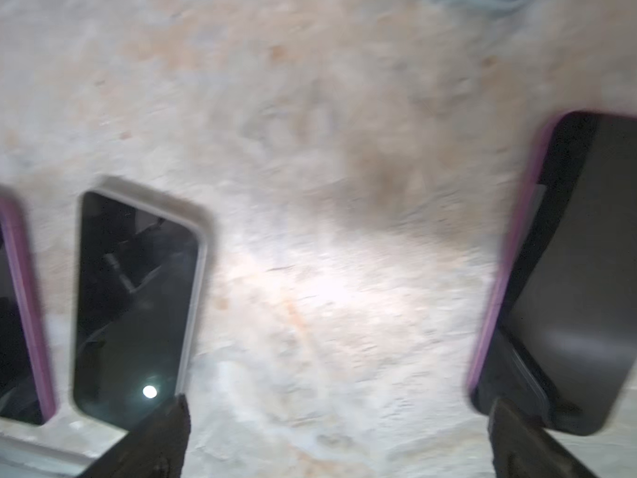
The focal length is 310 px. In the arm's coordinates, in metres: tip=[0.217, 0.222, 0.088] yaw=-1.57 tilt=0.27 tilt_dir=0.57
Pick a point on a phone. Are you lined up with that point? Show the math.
Phone: pixel (622, 177)
Where the gripper would land: (348, 300)
Error right in the image ≈ 0.115 m
Error up in the image ≈ 0.063 m
Image right, in the arm's axes = (cos(yaw), sin(yaw)) = (cos(-1.57), sin(-1.57)) = (0.001, -1.000)
Image up, in the arm's axes = (-sin(yaw), cos(yaw)) = (1.000, 0.001)
Move = error right · image right + error up · image up = 0.115 · (0.001, -1.000) + 0.063 · (1.000, 0.001) = (0.063, -0.115) m
Goal = tip + move = (0.217, 0.222) + (0.063, -0.115) = (0.280, 0.107) m
Distance to move = √(0.063² + (-0.115)²) = 0.131 m
Lined up (within 0.02 m)? 0.131 ≥ 0.02, so no
